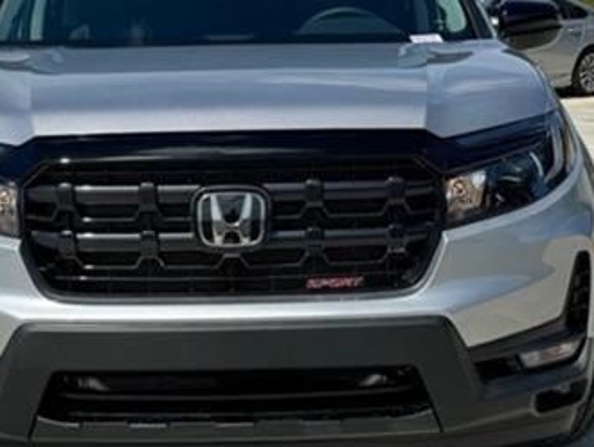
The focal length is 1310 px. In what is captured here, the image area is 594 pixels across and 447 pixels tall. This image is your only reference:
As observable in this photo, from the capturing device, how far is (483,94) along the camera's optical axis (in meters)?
3.41

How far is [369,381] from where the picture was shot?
3.18m

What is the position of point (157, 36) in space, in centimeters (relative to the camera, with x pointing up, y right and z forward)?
(61, -46, 426)

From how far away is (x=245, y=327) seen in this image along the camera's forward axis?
3.05 meters

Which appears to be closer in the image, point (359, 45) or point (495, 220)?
point (495, 220)

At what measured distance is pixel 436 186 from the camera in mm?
3147

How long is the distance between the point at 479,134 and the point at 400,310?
1.66 ft

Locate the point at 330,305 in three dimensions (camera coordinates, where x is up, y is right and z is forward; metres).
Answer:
(-0.19, 0.08, 3.10)

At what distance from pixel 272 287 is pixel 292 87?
1.79ft

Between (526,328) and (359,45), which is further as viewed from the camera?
(359,45)

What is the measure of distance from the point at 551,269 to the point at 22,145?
133cm

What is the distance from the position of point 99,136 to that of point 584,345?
134 cm

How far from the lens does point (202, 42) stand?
4182mm

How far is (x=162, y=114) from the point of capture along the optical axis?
3168mm

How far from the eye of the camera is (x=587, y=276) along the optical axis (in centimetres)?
340

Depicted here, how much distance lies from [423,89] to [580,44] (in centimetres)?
1419

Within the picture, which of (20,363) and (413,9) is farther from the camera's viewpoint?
(413,9)

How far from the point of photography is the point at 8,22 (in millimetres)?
4464

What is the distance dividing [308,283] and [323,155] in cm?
31

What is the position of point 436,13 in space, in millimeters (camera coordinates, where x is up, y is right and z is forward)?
(720, 478, 4493)

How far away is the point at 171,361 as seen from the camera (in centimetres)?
306
